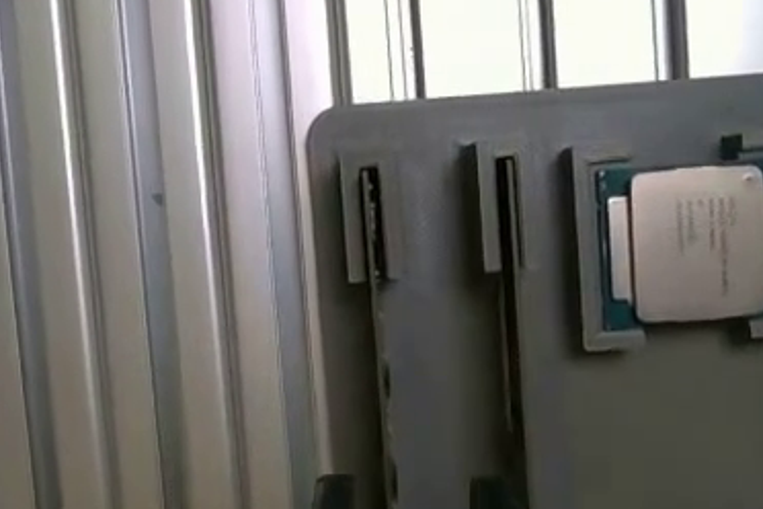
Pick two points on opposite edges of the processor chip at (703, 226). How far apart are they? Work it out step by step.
Physical size ≈ 4.2 cm
Opposite edges: (701, 166), (707, 318)
Apparent size = √((707 - 701)² + (318 - 166)²) = 152 px
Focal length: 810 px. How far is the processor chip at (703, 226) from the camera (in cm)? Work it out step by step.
Depth = focal length · physical size / apparent size = 810 · 4.2 / 152 = 22.4 cm
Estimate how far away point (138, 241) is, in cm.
24.8
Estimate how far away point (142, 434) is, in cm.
25.0
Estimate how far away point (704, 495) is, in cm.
24.1
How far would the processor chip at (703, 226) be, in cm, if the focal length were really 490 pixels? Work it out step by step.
Depth = focal length · physical size / apparent size = 490 · 4.2 / 152 = 13.5 cm
